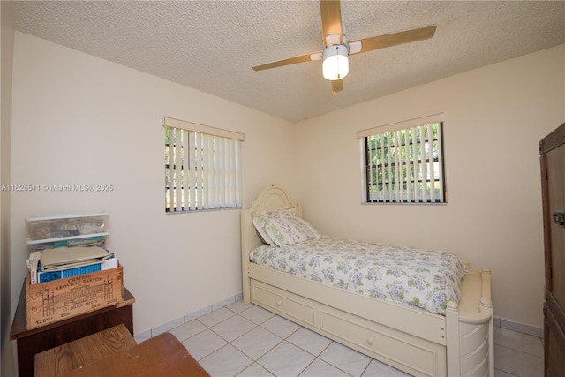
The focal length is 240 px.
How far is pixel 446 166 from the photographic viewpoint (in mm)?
2443

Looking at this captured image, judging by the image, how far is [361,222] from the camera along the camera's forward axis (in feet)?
9.94

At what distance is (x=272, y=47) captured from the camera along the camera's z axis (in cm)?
185

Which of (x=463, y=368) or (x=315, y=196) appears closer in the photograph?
(x=463, y=368)

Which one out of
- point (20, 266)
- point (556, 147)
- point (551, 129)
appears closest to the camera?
point (556, 147)

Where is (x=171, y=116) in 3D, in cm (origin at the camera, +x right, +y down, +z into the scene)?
(-111, -72, 235)

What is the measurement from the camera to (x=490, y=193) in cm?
222

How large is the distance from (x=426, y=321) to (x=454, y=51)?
2.13m

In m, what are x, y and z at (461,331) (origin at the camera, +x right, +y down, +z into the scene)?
(1.08, 0.87, 1.43)

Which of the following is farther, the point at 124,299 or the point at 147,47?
the point at 147,47

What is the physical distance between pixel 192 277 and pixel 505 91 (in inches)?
138

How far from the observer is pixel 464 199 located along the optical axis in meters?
2.34

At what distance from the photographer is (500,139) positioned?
7.17 ft

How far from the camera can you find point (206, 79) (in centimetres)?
235

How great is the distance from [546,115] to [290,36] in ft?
7.40

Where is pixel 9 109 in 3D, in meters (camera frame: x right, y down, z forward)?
(-1.72, -0.49, 1.48)

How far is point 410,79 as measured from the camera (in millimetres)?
2430

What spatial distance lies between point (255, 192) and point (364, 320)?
190 cm

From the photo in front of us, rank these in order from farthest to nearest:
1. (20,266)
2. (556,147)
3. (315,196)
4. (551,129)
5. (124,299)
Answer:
(315,196), (551,129), (20,266), (124,299), (556,147)

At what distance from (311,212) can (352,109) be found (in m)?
1.55

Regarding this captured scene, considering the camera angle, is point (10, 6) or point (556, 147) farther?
point (10, 6)

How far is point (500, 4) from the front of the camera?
1.49m

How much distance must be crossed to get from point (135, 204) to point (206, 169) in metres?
0.79
